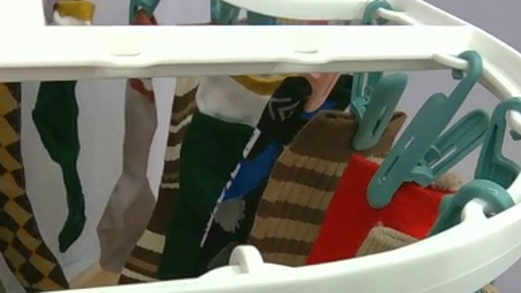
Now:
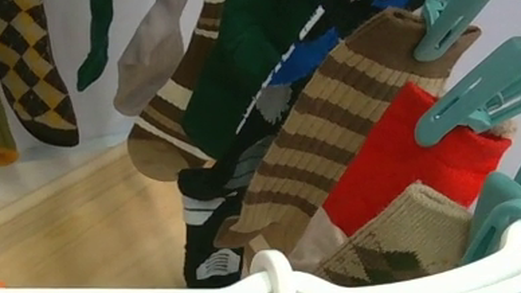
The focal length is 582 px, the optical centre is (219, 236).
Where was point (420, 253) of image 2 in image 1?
out of view
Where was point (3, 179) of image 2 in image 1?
out of view
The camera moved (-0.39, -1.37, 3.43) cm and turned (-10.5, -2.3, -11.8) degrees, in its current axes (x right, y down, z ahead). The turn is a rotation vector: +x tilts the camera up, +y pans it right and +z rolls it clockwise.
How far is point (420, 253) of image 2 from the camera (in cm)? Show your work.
Same point in image 1: out of view, so can't triangulate
Depth by eye ≈ 20.9 cm
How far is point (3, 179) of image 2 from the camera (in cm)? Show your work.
Same point in image 1: out of view, so can't triangulate
Depth by eye ≈ 62.8 cm
